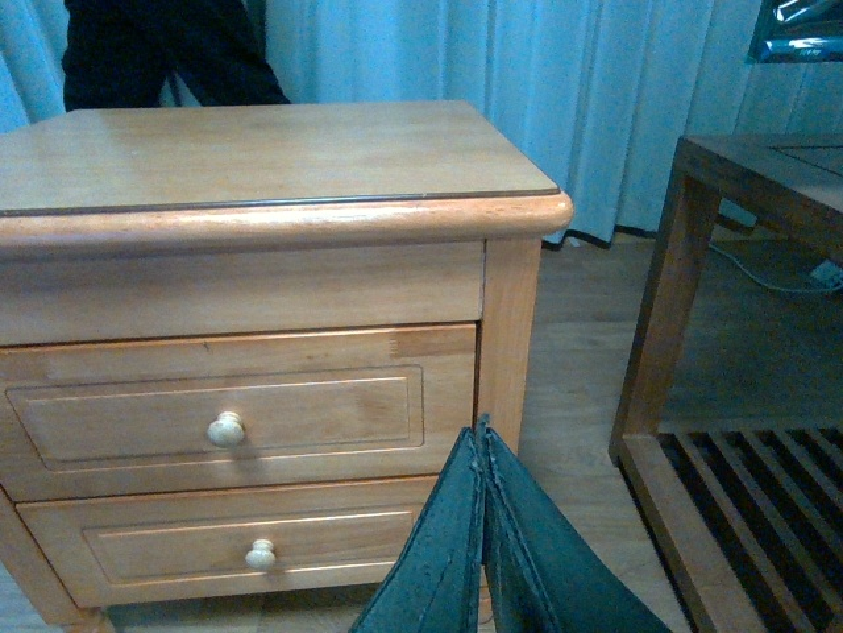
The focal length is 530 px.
Give your best guess for how wide the knob at column 227, row 431 is. I need it in cm.
Answer: 2.6 cm.
What's the as-the-crow-flies distance from the knob at column 227, row 431 to the drawer at column 115, row 418, in cm?
Answer: 8.5 cm.
